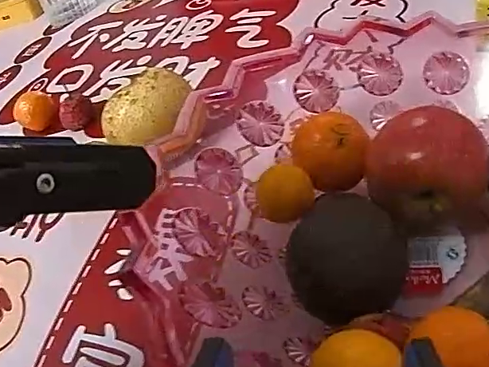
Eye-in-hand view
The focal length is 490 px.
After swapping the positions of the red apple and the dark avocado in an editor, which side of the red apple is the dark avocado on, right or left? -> right
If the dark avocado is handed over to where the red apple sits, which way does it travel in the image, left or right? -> right
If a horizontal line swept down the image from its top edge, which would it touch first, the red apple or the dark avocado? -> the red apple
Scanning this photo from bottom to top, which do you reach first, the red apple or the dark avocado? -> the dark avocado
